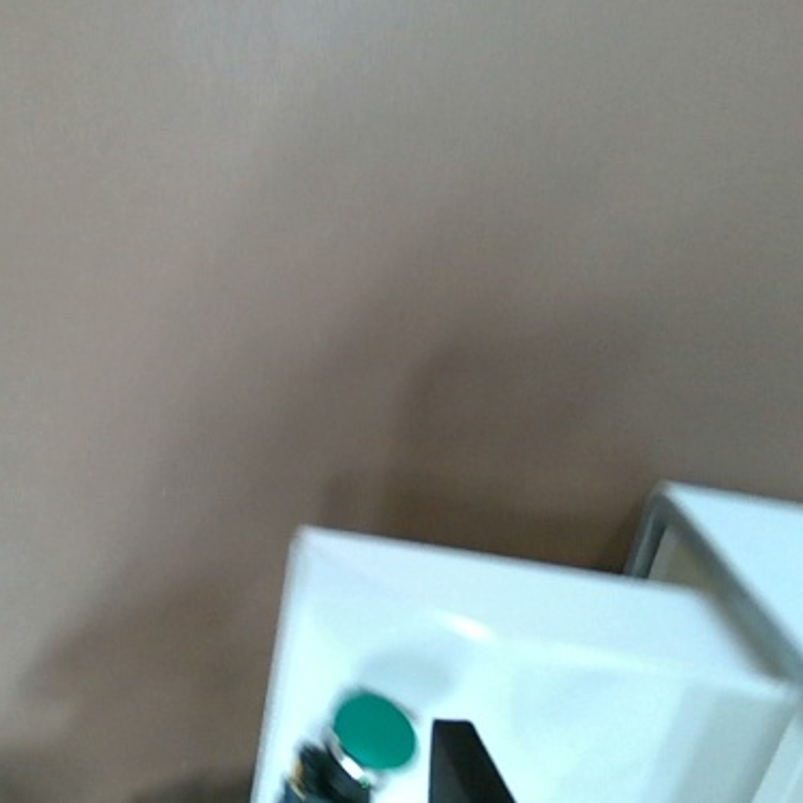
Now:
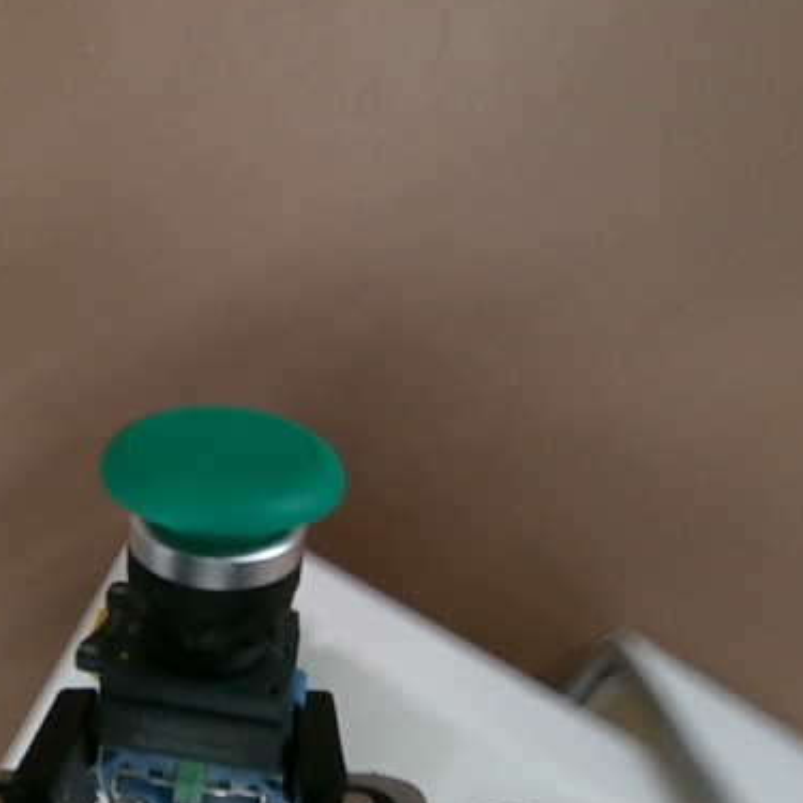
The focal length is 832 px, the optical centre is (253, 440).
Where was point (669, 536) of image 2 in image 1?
[672, 389]
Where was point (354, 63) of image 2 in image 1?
[206, 97]
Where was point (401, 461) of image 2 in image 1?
[399, 418]
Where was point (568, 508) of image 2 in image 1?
[567, 401]
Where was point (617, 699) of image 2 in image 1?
[675, 553]
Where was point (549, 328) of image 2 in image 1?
[480, 252]
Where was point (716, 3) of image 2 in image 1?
out of view
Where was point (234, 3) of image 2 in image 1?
[82, 92]
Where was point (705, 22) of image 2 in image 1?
out of view
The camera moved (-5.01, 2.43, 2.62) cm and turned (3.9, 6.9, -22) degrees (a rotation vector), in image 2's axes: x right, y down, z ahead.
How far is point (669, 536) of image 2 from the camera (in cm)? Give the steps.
In image 1: (672, 389)
Lens distortion: small
With the camera's turn undone = (672, 389) rotated by (-3.9, -6.9, 22) degrees = (536, 580)
Shift in x = 536 − 669 = -133 px
Pixels from centre = 536 − 253 = 283 px
Depth = (focal length × move right − pixels from centre × move ahead) ÷ shift = (832 × (-5.01) − 283 × 2.62) ÷ (-133) = (-4168.32 − 741.46) ÷ (-133) = -4909.78 ÷ (-133) = 36.9 cm
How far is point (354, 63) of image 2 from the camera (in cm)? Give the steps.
In image 1: (206, 97)
Lens distortion: small
With the camera's turn undone = (206, 97) rotated by (-3.9, -6.9, 22) degrees = (229, 147)
Shift in x = 229 − 354 = -125 px
Pixels from centre = 229 − 253 = -24 px
Depth = (focal length × move right − pixels from centre × move ahead) ÷ shift = (832 × (-5.01) − (-24) × 2.62) ÷ (-125) = (-4168.32 − (-62.88)) ÷ (-125) = -4105.44 ÷ (-125) = 32.8 cm
